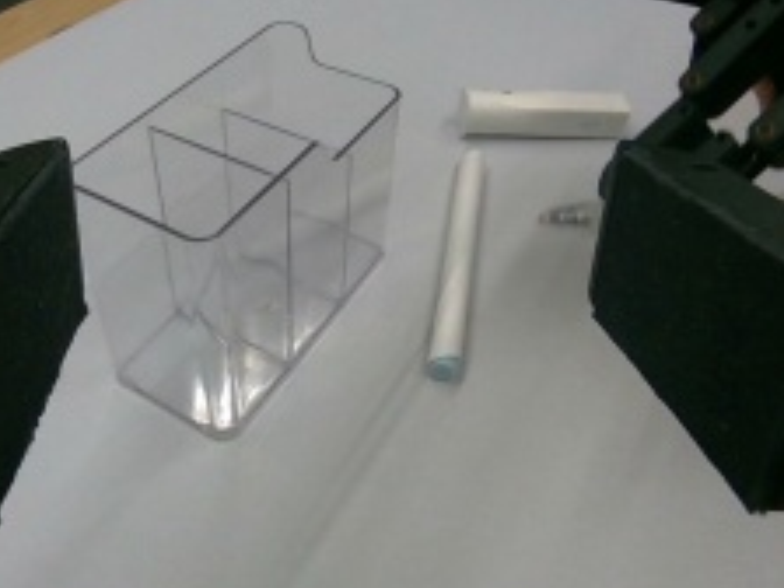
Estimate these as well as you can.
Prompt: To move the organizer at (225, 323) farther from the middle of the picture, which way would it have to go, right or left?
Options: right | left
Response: left

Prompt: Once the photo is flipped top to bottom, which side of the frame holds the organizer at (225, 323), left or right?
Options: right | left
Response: left

